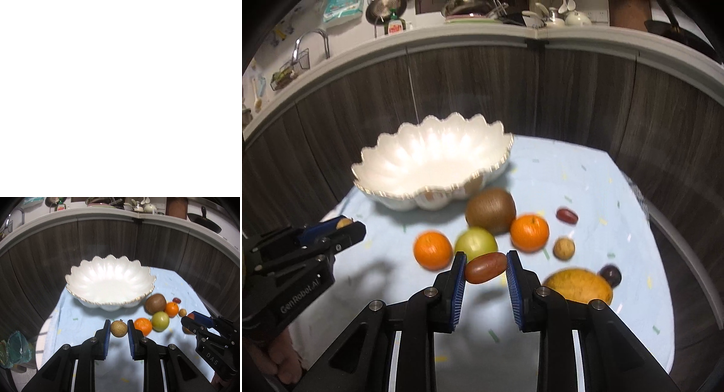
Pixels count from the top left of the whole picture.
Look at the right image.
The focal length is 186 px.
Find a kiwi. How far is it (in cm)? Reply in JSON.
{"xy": [490, 210], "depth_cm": 21.3}
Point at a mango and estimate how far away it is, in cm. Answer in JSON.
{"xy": [577, 286], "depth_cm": 14.6}
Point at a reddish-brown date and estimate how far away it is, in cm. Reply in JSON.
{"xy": [485, 267], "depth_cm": 10.5}
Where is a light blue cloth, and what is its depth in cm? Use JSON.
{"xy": [588, 187], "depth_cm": 29.5}
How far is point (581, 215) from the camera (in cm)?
25.1
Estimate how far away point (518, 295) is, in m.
0.073
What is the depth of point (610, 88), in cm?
31.4
